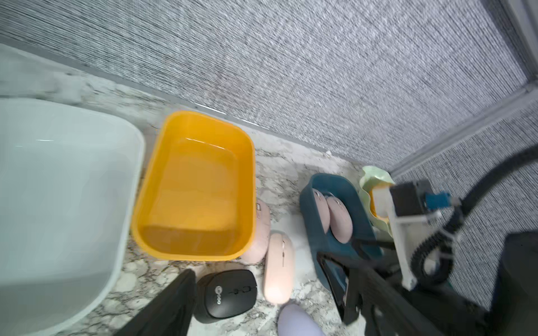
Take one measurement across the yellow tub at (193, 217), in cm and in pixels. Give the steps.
Physical span ~ 16.4 cm
Opposite edges: (145, 175), (254, 208)
Span in the image = sqrt((254 - 145)**2 + (208 - 175)**2) = 114 px
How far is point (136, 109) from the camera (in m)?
0.36
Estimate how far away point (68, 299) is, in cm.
21.2
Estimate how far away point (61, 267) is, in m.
0.22
